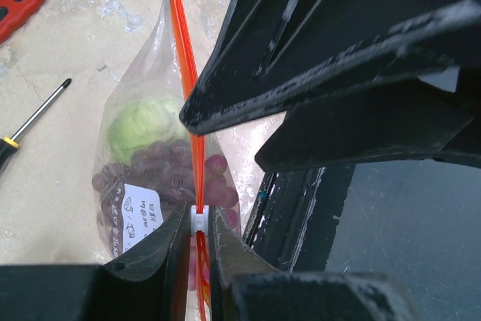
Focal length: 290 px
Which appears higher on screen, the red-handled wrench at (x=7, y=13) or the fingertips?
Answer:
the red-handled wrench at (x=7, y=13)
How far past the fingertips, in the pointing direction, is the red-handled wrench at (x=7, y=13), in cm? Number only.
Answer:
28
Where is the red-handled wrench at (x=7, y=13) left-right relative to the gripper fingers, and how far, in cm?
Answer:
left 24
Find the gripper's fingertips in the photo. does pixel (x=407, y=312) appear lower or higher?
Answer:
lower
